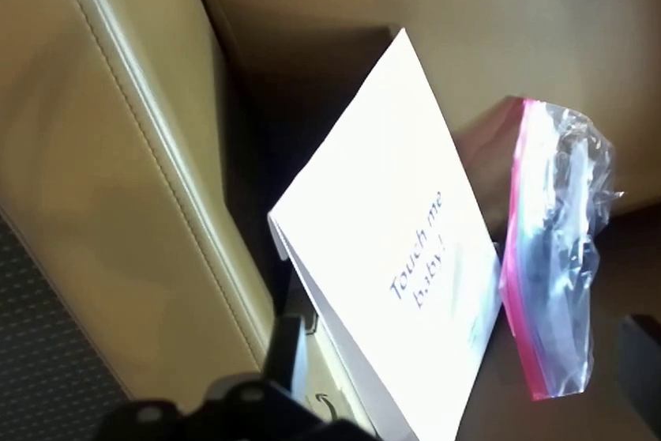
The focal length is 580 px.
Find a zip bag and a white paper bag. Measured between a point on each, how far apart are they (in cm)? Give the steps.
Zip bag: at (559, 256), depth ≈ 54.5 cm
White paper bag: at (384, 225), depth ≈ 43.1 cm
Offset in the image plane ≈ 17.1 cm
Depth offset = 54.5 − 43.1 = 11.4 cm
Distance = √(offset in the image plane² + depth offset²) = √(17.1² + 11.4²) = 20.6 cm
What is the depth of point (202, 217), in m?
0.312
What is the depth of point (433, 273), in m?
0.498
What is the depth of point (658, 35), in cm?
49.4
